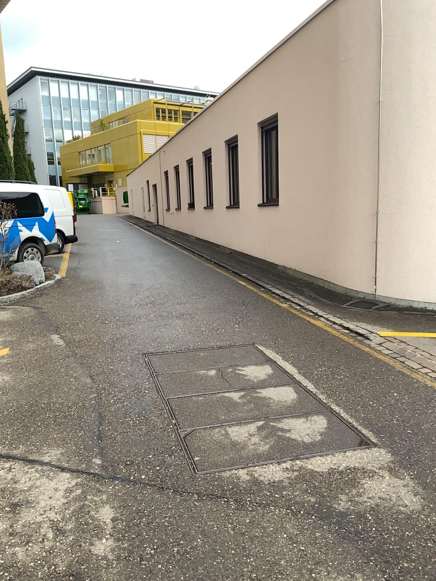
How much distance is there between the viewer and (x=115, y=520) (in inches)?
92.6

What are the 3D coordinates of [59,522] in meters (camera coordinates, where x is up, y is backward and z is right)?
(-1.15, -2.34, -0.76)

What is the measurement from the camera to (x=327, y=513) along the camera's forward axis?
7.91ft

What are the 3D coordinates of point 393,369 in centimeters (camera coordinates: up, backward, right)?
(-79, -446, 162)

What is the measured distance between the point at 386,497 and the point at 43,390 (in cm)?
269

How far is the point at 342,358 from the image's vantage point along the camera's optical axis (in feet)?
15.5

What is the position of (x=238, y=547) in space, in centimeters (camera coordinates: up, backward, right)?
(-118, -218, 10)

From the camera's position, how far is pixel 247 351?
16.1 ft

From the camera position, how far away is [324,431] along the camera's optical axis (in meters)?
3.26

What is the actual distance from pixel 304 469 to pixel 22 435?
1818 millimetres

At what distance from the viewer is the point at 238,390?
3947 mm

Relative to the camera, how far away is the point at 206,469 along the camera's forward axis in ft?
9.16

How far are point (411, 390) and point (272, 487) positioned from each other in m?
1.91

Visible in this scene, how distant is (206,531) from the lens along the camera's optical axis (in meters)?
2.27

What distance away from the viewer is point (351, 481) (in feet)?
8.78

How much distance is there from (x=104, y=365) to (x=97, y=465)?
1749mm

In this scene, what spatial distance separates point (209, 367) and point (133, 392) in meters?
0.81
